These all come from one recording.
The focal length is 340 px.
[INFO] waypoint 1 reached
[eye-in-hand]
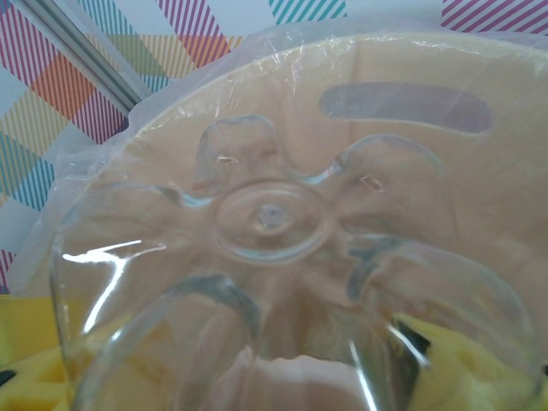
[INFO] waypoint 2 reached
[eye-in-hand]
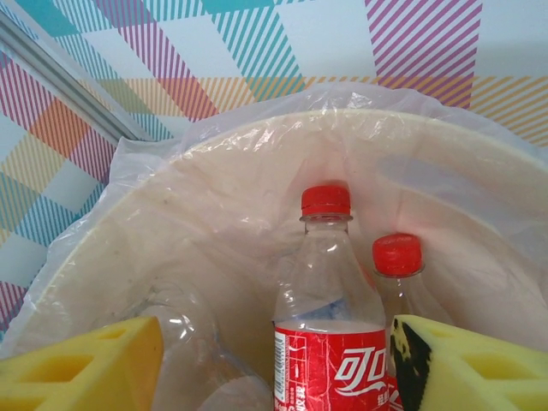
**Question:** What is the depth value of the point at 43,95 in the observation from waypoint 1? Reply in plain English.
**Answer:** The depth is 59.3 centimeters.

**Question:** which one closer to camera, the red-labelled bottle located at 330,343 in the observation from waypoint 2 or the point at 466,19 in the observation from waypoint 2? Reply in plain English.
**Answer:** Closer: the red-labelled bottle located at 330,343 in the observation from waypoint 2

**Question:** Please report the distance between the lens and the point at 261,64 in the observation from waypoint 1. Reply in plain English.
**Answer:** It's about 17.4 centimeters away.

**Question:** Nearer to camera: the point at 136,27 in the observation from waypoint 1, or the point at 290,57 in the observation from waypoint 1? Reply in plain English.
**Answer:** The point at 290,57 in the observation from waypoint 1 sits closer.

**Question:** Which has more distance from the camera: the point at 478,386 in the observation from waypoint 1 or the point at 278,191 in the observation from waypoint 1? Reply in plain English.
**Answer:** The point at 278,191 in the observation from waypoint 1 is farther.

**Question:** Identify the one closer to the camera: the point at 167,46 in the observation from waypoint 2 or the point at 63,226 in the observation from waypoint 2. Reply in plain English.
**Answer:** The point at 167,46 in the observation from waypoint 2 is nearer the lens.

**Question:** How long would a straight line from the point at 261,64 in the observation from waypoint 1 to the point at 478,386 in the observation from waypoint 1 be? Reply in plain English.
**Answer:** 16.1 centimeters or so.

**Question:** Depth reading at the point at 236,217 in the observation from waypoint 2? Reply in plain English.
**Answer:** Close to 21.9 centimeters.

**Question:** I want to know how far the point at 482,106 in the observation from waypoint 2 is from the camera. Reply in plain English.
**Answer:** Roughly 32.3 centimeters.

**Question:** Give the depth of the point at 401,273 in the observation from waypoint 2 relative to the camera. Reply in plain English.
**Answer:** I'd estimate 20.4 centimeters.

